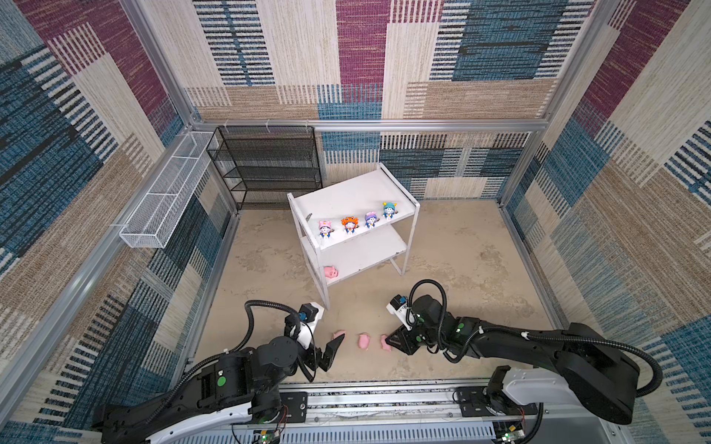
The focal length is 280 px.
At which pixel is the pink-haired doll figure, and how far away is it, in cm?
(324, 229), 66.4 cm
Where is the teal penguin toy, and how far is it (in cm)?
(389, 208), 70.1 cm
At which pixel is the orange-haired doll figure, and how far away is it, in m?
(350, 223), 0.671 m
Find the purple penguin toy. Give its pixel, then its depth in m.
(370, 218), 0.681 m
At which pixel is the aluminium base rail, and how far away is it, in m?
(418, 403), 0.766 m
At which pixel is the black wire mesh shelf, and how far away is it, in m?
(260, 166), 1.119 m
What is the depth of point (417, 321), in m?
0.796
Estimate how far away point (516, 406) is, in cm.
63.8
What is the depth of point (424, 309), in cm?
66.9
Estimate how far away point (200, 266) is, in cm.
100.7
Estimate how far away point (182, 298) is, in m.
0.899
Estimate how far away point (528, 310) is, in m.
0.921
